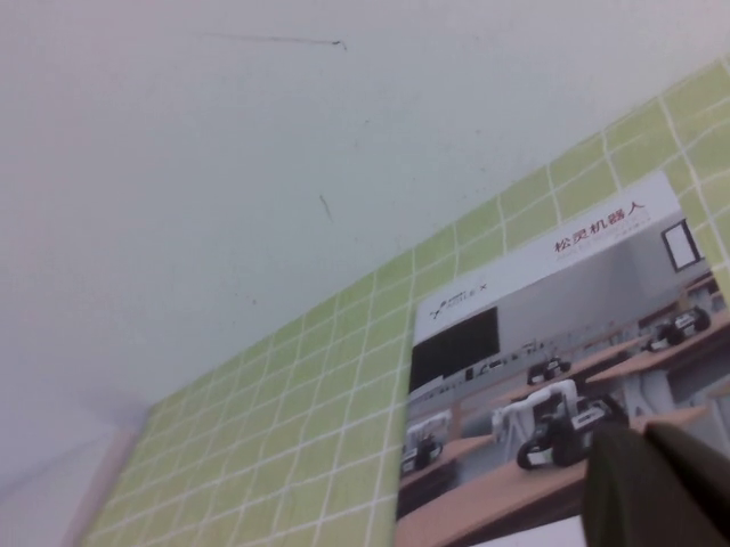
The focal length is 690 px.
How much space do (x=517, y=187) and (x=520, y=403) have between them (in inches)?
9.66

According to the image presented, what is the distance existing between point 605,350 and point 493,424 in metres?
0.080

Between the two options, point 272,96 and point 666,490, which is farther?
point 272,96

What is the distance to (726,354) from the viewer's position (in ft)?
1.155

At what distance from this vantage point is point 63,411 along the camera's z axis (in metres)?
0.908

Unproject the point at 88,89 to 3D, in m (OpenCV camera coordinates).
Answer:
(-0.236, -0.171, 0.600)

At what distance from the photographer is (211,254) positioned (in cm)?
71.0

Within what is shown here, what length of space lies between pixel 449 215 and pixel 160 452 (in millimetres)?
399

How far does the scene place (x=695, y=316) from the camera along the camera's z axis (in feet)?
1.256

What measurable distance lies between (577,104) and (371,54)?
17.3cm

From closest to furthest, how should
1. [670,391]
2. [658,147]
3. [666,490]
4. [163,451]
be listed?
[666,490], [670,391], [658,147], [163,451]

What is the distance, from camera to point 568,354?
1.400 feet

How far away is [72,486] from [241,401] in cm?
31.4

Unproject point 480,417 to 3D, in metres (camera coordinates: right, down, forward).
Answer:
(0.075, 0.082, 0.438)

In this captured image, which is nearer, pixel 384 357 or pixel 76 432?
pixel 384 357

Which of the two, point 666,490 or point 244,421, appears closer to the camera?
point 666,490

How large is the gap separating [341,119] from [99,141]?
0.224 meters

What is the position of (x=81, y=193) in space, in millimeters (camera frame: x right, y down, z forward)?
(-272, -92, 675)

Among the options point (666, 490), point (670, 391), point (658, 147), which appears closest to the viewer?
point (666, 490)

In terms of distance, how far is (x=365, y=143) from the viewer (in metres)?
0.610

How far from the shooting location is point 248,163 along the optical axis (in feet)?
2.081

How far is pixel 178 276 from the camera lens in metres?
0.733

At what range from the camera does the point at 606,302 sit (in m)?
0.438
